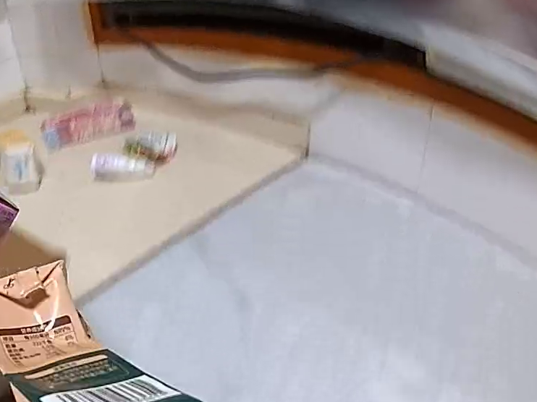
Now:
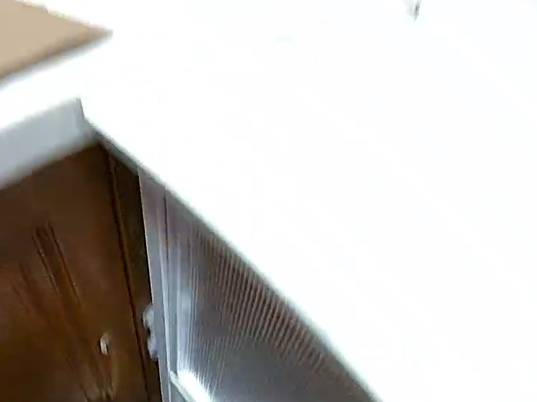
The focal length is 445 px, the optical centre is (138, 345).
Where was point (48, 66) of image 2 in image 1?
hidden
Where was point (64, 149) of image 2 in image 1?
hidden
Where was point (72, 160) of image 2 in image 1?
hidden
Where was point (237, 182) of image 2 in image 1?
hidden
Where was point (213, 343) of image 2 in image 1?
out of view
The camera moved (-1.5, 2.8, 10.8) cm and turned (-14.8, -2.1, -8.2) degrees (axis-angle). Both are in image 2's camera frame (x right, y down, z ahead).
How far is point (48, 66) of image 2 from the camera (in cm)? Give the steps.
Match in image 1: hidden, so can't triangulate
Estimated depth ~ 22.0 cm
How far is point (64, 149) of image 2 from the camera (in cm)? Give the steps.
Match in image 1: hidden, so can't triangulate
Estimated depth ~ 24.1 cm
